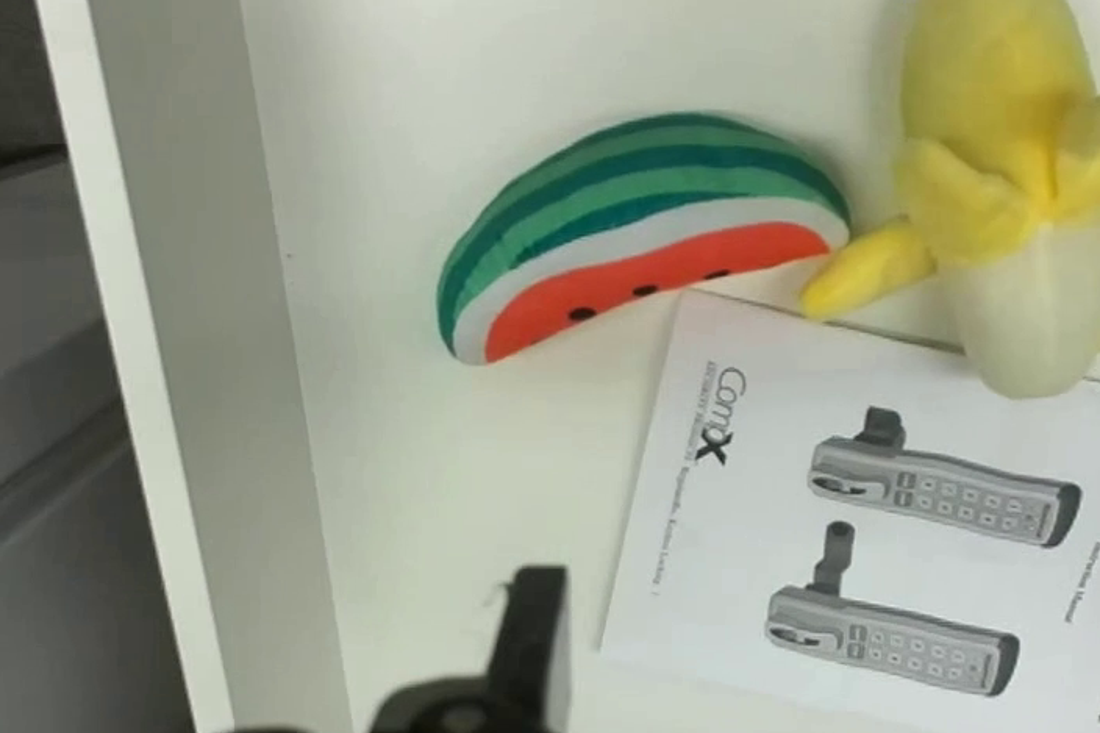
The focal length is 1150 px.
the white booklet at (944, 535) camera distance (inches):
16.4
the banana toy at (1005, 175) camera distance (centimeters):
31.8
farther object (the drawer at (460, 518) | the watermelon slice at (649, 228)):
drawer
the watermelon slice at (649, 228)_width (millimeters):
53
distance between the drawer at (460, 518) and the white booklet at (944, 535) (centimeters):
18.0
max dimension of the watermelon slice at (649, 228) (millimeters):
121
